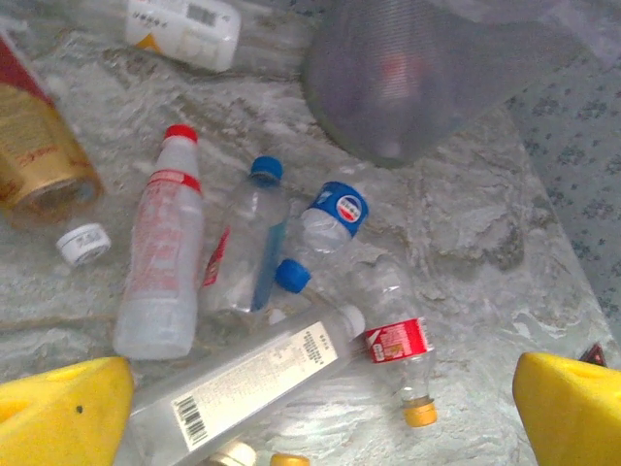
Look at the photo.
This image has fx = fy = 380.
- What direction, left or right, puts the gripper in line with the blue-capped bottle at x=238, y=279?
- Left
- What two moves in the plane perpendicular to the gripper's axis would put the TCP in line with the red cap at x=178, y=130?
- Left 13.0 cm / up 0.7 cm
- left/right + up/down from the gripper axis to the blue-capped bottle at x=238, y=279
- Left 6.4 cm / down 9.0 cm
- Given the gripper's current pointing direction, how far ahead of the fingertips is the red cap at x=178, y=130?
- About 28.2 cm
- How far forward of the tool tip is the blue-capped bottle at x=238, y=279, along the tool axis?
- About 18.6 cm
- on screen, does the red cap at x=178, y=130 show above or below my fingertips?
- Above
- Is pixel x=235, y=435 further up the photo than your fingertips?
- No
